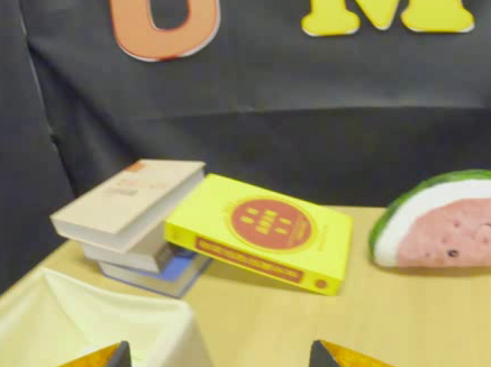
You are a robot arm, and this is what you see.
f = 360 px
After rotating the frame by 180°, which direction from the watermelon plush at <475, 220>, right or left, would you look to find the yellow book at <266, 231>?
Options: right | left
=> right
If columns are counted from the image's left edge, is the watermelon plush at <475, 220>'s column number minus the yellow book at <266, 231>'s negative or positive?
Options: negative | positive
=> positive
